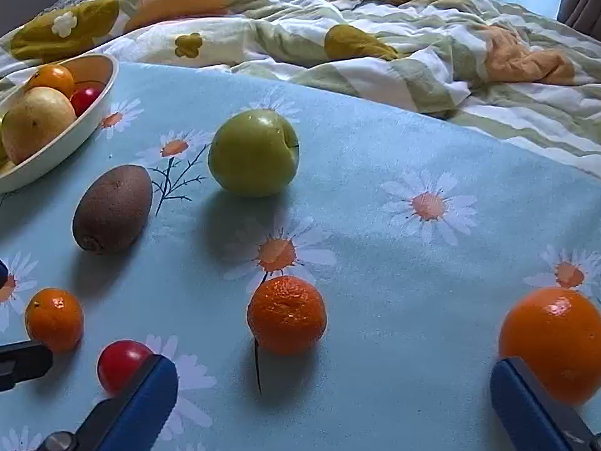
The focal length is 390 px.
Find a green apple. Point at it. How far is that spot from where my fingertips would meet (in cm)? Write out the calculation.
Where the fingertips would meet: pixel (334, 359), depth ≈ 12.9 cm
Green apple: pixel (255, 151), depth ≈ 20.6 cm
Ahead = object depth - fingertip depth = 20.6 - 12.9 = 7.7 cm
Right of the fingertips ≈ -4.3 cm
Down from the fingertips ≈ -9.3 cm
Straight-line distance = √(ahead² + right² + down²) = √(7.7² + (-4.3)² + (-9.3)²) = 12.8 cm
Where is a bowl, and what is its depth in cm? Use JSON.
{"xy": [95, 69], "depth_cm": 32.6}
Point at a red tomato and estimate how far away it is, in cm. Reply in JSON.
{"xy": [119, 360], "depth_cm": 15.6}
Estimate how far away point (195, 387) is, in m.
0.17
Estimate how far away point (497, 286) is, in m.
0.20
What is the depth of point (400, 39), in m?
0.73
